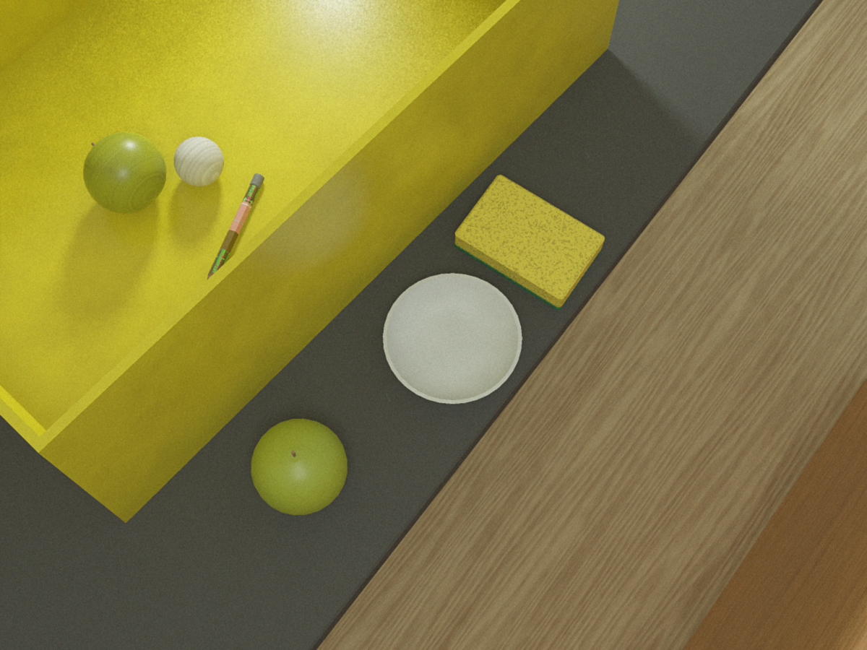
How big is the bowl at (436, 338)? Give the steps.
True span ≈ 11.3 cm
Edges: (383, 338), (521, 338)
Apparent span = 521 - 383 = 138 px
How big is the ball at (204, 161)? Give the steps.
True span ≈ 4.2 cm
Edges: (173, 161), (223, 161)
Apparent span = 223 - 173 = 50 px
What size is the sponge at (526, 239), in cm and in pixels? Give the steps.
True span ≈ 11.0 cm
Edges: (474, 207), (584, 275)
Apparent span = sqrt((584 - 474)^2 + (275 - 207)^2) = 129 px
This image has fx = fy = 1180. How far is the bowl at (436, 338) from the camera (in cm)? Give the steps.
Depth = focal length * true span / apparent span = 1180 * 11.3 / 138 = 96.6 cm
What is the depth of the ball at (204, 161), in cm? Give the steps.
Depth = focal length * true span / apparent span = 1180 * 4.2 / 50 = 99.1 cm
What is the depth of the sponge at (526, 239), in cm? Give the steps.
Depth = focal length * true span / apparent span = 1180 * 11.0 / 129 = 100.6 cm
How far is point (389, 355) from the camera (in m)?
0.962
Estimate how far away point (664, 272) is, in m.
1.839
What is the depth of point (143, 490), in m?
0.920
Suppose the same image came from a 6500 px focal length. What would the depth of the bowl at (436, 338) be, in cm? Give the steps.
Depth = focal length * true span / apparent span = 6500 * 11.3 / 138 = 532.2 cm
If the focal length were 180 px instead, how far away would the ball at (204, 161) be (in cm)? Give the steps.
Depth = focal length * true span / apparent span = 180 * 4.2 / 50 = 15.1 cm
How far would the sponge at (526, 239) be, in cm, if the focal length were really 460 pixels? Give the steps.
Depth = focal length * true span / apparent span = 460 * 11.0 / 129 = 39.2 cm
